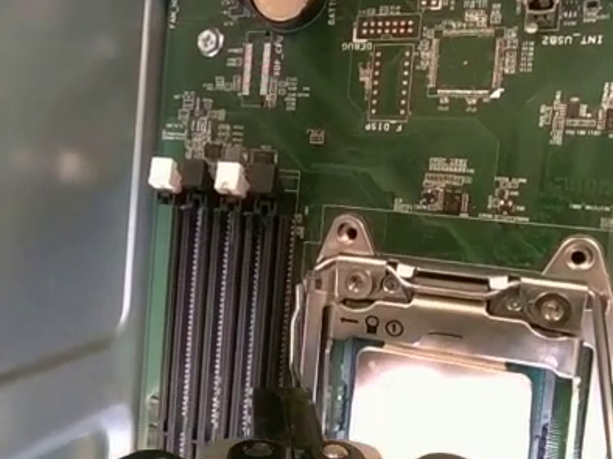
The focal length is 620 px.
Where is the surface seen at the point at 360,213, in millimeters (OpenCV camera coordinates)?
(14, -4, 167)

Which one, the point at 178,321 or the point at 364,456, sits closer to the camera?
the point at 364,456

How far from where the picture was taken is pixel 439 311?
0.155m

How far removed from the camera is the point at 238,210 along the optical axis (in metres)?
0.163

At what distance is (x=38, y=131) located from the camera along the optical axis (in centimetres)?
14.1

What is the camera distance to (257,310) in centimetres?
17.5

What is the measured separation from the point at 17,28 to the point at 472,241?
0.120m

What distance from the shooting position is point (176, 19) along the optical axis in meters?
0.181

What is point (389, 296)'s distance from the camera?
162 millimetres

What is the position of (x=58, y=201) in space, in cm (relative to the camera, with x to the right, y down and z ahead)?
(-6.3, -0.7, 15.0)

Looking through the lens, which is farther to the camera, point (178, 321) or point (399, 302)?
point (178, 321)

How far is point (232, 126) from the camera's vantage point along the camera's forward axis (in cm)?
17.6

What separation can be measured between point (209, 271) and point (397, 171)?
0.060 meters

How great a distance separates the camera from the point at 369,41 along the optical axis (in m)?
0.164

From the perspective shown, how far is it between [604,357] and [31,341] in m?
0.133

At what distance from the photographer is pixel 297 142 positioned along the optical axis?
17.1cm

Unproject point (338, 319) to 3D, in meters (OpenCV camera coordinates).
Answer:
(0.008, 0.024, 0.163)

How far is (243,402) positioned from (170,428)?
0.086ft

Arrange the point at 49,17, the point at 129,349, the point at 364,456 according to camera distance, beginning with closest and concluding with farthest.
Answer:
the point at 364,456
the point at 49,17
the point at 129,349

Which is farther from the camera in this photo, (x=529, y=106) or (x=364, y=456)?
(x=529, y=106)

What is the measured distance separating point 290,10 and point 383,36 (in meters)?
0.026

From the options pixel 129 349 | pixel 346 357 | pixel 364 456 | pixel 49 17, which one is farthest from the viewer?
pixel 129 349

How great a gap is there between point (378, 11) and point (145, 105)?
7.2 cm
